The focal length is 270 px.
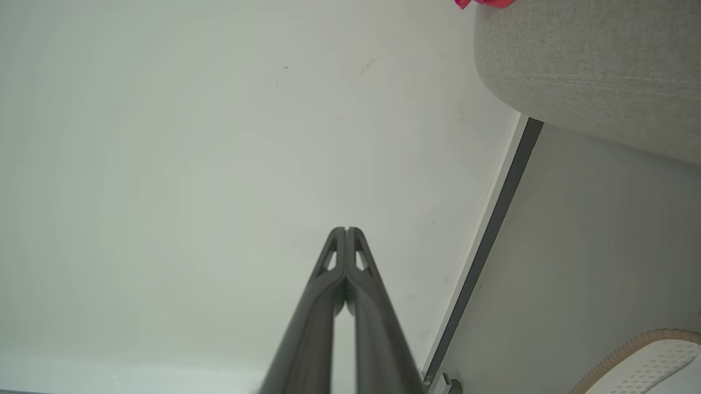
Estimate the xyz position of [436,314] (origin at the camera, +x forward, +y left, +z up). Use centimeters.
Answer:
(91.6, -29.7, -33.3)

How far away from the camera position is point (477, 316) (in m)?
0.84

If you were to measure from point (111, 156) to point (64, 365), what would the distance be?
903 mm

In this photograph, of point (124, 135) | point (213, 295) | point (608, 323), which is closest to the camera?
point (608, 323)

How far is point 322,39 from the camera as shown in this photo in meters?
0.51

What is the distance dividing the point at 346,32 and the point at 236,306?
79.1 cm

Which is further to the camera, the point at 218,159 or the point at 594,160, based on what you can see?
the point at 218,159

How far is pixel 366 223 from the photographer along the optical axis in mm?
718

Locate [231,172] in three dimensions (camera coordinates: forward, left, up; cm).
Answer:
(62.9, 27.8, 10.7)

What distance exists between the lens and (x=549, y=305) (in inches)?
22.83

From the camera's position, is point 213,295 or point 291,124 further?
point 213,295

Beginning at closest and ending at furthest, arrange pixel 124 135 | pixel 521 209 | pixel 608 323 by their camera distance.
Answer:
1. pixel 608 323
2. pixel 124 135
3. pixel 521 209

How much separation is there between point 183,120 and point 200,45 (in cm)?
15.4

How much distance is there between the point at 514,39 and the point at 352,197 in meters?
0.47

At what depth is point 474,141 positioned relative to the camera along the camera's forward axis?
2.070 feet

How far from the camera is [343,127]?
59.6 centimetres

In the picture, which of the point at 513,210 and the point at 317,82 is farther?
the point at 513,210

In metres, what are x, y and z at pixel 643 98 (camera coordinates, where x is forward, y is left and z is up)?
(0.157, -0.184, 0.075)

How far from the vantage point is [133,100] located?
0.54 m

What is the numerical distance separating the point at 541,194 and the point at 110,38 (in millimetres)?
958

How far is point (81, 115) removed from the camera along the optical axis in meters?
0.54

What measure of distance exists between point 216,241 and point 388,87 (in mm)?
575

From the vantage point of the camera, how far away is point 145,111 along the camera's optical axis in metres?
0.55
